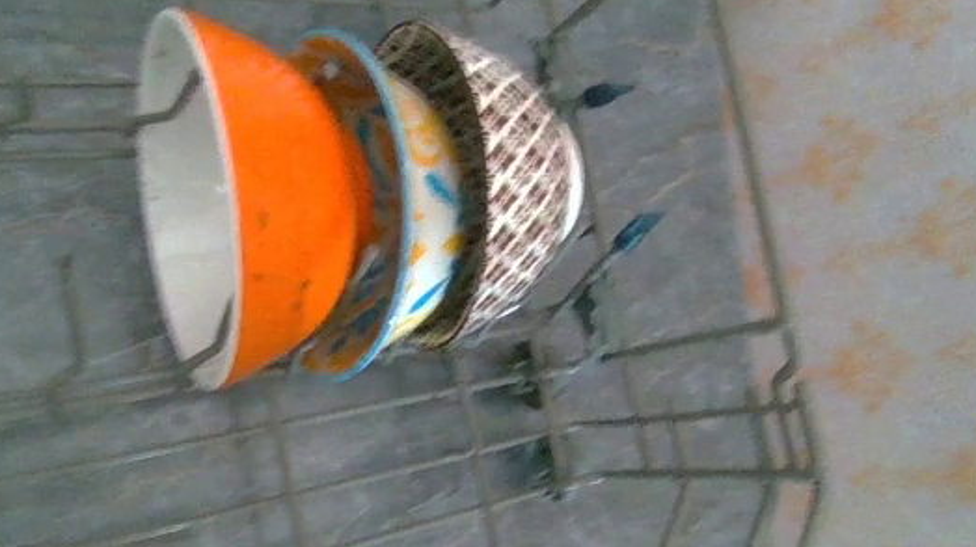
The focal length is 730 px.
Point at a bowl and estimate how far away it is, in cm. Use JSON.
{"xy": [248, 173], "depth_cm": 18.8}
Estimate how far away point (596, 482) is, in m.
0.400
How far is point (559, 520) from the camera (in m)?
0.386
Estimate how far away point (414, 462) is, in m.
0.354
